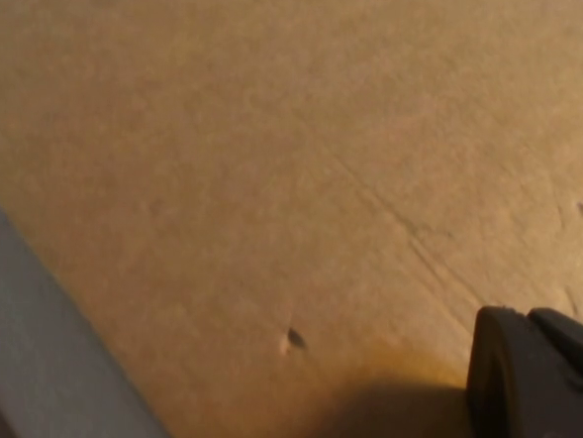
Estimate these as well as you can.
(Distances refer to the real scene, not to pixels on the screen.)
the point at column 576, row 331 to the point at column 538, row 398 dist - 25 millimeters
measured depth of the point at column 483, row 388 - 106 millimeters
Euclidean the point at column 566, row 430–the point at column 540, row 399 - 8 millimeters
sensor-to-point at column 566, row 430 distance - 76 millimeters
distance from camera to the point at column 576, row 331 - 103 millimeters
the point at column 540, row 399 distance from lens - 83 millimeters
